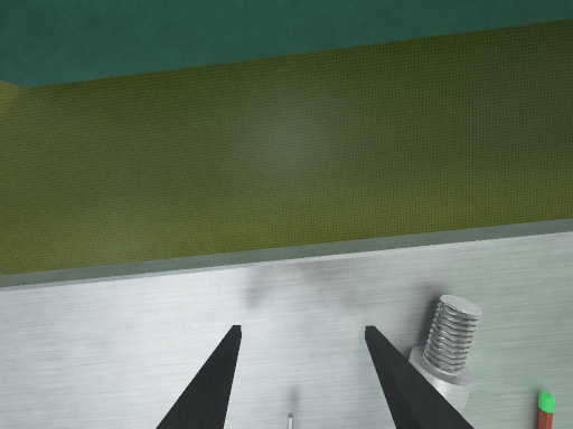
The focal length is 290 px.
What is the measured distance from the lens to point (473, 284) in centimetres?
16.6

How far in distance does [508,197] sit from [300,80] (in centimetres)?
72.4

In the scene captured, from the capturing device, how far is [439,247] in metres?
0.163

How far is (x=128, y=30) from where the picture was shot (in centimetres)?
59.3

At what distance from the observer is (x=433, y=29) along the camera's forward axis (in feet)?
2.494

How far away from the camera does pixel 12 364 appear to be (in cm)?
18.2

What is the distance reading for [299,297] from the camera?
0.557ft

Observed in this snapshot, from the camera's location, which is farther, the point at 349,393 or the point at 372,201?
the point at 372,201

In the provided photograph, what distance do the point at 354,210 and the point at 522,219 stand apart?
1.708 feet

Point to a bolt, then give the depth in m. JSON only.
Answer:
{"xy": [449, 350], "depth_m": 0.148}

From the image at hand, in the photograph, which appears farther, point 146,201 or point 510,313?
point 146,201

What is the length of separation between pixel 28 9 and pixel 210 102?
420 millimetres

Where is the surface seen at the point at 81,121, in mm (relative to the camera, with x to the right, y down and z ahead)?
(-620, -282, 867)

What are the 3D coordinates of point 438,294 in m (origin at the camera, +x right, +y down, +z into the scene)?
(0.089, 0.047, 0.168)

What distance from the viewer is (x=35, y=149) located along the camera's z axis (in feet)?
2.902

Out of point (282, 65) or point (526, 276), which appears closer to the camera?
point (526, 276)

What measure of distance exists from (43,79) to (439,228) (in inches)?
48.89

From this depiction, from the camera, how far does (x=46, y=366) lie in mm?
182
